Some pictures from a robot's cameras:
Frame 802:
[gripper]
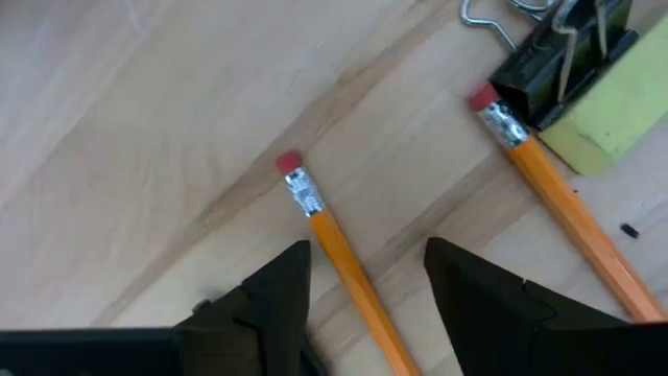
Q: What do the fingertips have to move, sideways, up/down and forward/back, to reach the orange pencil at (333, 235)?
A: 1.1 cm left, 1.2 cm up, 1.2 cm back
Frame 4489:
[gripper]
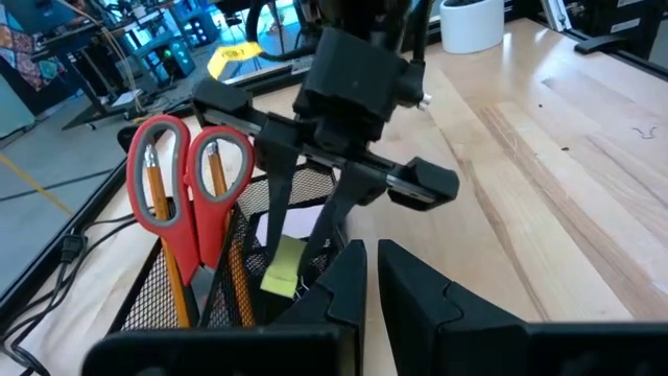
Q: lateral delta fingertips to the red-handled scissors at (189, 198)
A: 9.7 cm left
